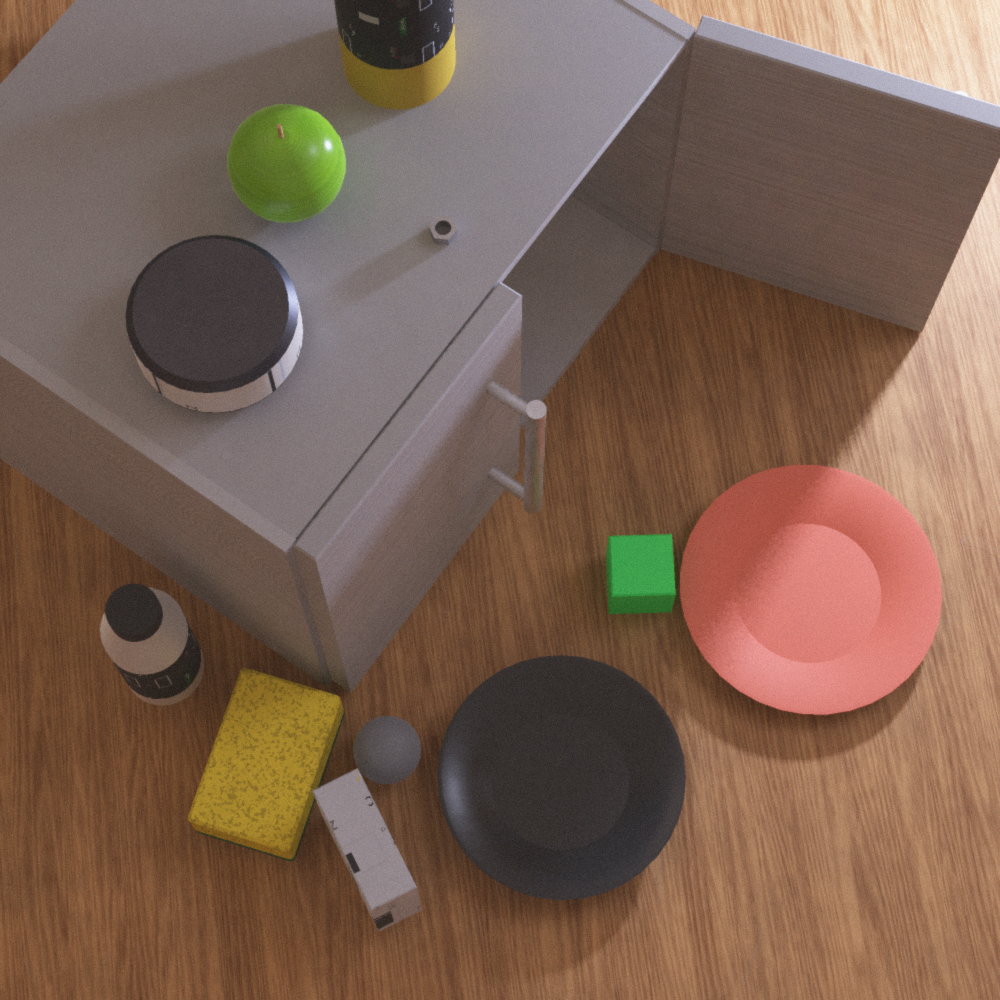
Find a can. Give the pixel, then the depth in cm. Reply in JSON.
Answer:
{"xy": [214, 323], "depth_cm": 104.8}

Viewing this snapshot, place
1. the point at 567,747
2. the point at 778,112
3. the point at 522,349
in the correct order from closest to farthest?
the point at 778,112
the point at 567,747
the point at 522,349

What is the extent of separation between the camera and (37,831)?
1.258 metres

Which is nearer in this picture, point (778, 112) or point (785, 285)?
point (778, 112)

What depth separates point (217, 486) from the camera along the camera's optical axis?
3.464 ft

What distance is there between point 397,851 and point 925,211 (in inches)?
18.50

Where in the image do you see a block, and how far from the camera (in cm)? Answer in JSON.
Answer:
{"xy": [640, 574], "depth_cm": 127.1}

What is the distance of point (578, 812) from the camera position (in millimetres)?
1257

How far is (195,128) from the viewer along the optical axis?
1124 mm

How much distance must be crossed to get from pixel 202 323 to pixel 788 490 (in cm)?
42.8

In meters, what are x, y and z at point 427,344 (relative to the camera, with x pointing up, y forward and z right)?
(0.079, 1.082, -0.037)

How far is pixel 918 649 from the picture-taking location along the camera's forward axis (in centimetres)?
128.0

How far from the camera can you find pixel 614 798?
4.134 ft

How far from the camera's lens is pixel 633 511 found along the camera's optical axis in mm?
1325

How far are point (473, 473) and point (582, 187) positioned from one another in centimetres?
24.2

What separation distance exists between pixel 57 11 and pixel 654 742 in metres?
0.641

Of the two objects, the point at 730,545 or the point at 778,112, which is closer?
the point at 778,112

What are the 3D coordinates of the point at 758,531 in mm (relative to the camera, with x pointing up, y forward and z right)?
(-19, 1314, 159)

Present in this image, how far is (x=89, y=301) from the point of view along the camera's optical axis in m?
1.091
